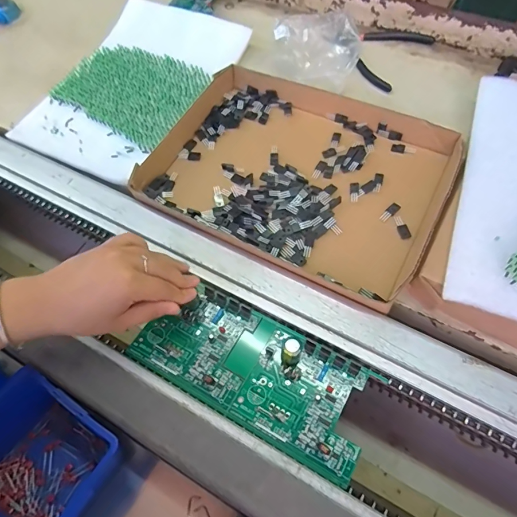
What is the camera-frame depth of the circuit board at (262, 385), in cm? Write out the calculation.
Edges: (140, 331), (357, 460)
Actual size across the view ~ 22.2 cm
Size in the image = sqrt((357 - 140)**2 + (460 - 331)**2) = 252 px
Focal length ~ 390 px
Depth = focal length * actual size / size in the image = 390 * 22.2 / 252 = 34.4 cm
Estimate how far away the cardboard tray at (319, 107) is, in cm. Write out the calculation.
Edges: (178, 122), (433, 236)
Actual size across the view ~ 32.3 cm
Size in the image = sqrt((433 - 178)**2 + (236 - 122)**2) = 279 px
Depth = focal length * actual size / size in the image = 390 * 32.3 / 279 = 45.2 cm
